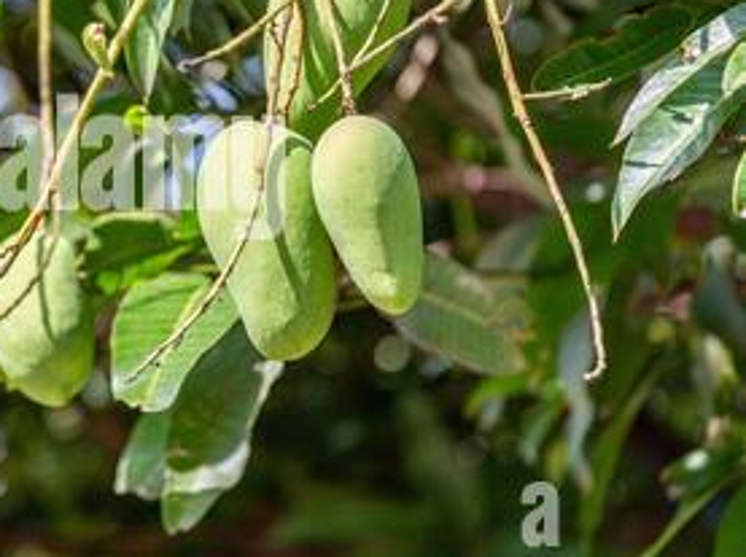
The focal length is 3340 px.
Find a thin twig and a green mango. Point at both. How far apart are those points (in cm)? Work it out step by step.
Thin twig: pixel (523, 108), depth ~ 158.2 cm
Green mango: pixel (276, 238), depth ~ 157.0 cm
Gap in the image plane ~ 13.3 cm
Depth gap = 158.2 - 157.0 = 1.2 cm
Distance = sqrt(gap in the image plane**2 + depth gap**2) = sqrt(13.3**2 + 1.2**2) = 13.4 cm
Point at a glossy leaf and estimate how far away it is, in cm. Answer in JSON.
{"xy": [154, 329], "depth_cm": 186.6}
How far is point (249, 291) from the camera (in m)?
1.570
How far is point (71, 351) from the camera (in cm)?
177.1
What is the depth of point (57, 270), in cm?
177.8
